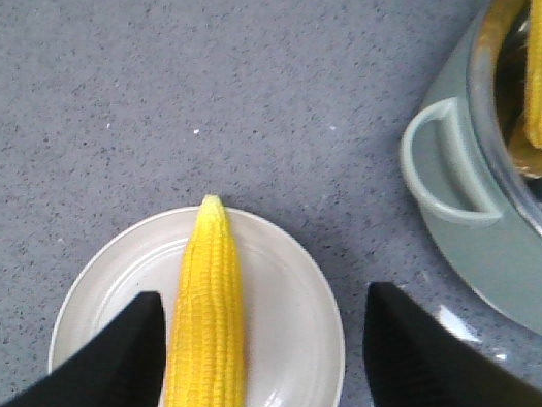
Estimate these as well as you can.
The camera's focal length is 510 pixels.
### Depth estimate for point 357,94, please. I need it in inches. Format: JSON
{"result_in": 16.6}

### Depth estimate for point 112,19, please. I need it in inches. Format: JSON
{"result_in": 17.9}

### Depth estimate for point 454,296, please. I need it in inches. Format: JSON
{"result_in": 14.6}

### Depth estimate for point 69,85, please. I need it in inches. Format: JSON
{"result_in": 17.1}

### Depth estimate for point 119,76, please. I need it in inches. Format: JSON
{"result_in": 17.2}

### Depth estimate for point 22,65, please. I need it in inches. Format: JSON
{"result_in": 17.4}

